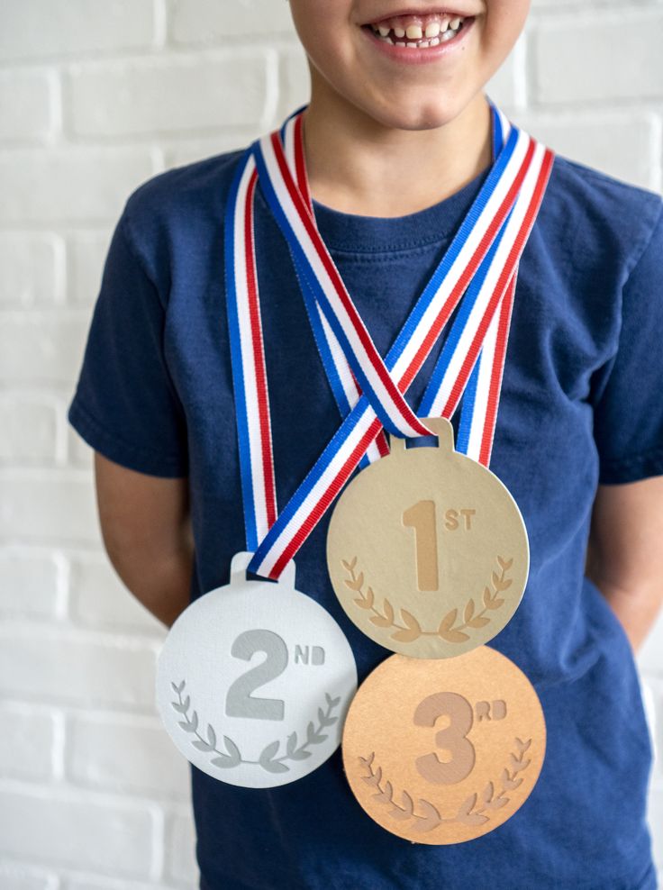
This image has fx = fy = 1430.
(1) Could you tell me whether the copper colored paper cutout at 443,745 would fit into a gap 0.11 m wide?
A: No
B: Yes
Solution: B
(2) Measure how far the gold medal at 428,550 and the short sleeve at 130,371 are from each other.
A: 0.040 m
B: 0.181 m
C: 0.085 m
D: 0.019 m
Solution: B
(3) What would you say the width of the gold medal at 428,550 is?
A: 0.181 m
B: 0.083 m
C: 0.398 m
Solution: B
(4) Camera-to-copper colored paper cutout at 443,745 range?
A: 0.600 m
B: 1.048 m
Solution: A
